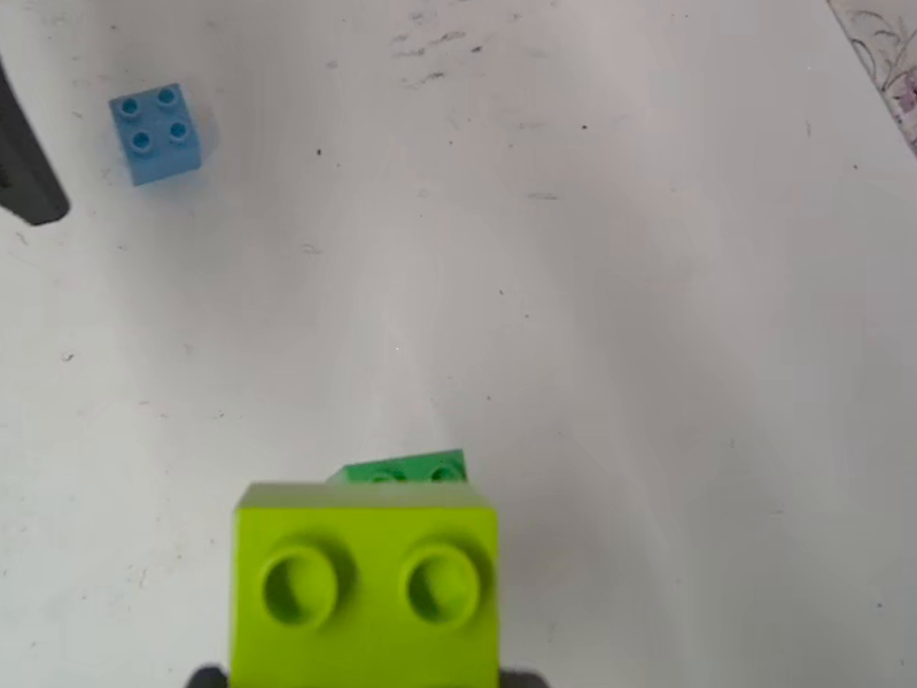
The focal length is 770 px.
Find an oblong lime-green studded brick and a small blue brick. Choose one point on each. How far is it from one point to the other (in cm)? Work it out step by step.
Oblong lime-green studded brick: at (364, 601), depth ≈ 8.4 cm
Small blue brick: at (157, 131), depth ≈ 33.7 cm
Gap in the image plane ≈ 12.8 cm
Depth gap = 33.7 − 8.4 = 25.3 cm
Distance = √(gap in the image plane² + depth gap²) = √(12.8² + 25.3²) = 28.4 cm
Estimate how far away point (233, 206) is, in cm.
35.5
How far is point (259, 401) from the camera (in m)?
0.330
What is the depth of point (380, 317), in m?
0.351
